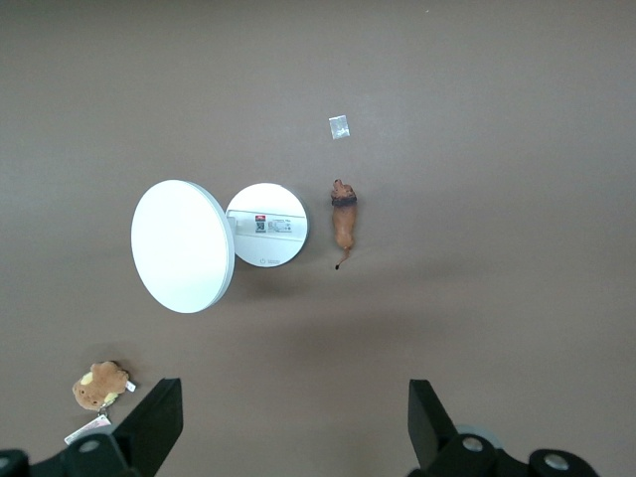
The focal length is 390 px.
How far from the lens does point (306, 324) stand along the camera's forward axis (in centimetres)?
58.4

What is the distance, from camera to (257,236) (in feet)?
1.77

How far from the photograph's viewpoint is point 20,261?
600mm

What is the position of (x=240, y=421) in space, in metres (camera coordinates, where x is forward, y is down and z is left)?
(0.611, 0.285, 0.128)

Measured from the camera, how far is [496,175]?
538mm

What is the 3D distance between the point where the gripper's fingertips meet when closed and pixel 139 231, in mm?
251

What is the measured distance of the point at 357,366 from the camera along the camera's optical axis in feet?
1.93

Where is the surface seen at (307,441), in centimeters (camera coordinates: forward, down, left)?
(60.8, 31.6, 2.2)

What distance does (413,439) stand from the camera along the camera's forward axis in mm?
142

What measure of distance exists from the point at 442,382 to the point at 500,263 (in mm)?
198

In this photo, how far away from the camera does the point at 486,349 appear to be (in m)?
0.57

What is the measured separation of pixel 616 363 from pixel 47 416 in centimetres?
89.7

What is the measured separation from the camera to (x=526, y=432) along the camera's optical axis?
0.58 metres

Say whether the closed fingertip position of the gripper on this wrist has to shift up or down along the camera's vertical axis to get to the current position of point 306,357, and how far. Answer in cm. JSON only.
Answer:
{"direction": "down", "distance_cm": 11.3}

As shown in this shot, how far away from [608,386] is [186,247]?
24.69 inches

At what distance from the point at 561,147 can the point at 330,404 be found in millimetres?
504

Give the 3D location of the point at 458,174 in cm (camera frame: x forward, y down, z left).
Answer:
(54.1, -9.6, -19.4)

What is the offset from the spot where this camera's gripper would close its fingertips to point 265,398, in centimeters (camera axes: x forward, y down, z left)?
(43.9, 18.3, 7.7)

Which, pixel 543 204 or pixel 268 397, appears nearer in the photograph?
pixel 543 204

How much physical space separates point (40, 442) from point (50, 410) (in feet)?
0.20

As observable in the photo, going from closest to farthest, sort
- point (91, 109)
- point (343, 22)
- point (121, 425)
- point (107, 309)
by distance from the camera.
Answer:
1. point (121, 425)
2. point (343, 22)
3. point (91, 109)
4. point (107, 309)

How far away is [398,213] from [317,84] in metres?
0.21

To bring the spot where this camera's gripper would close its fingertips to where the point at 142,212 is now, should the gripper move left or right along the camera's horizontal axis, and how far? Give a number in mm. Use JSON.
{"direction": "left", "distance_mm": 150}

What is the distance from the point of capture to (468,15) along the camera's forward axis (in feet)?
1.69

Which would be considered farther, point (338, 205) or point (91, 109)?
point (91, 109)

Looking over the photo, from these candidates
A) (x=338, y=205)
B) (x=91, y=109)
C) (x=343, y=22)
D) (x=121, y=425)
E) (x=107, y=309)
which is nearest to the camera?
(x=121, y=425)

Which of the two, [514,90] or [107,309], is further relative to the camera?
[107,309]
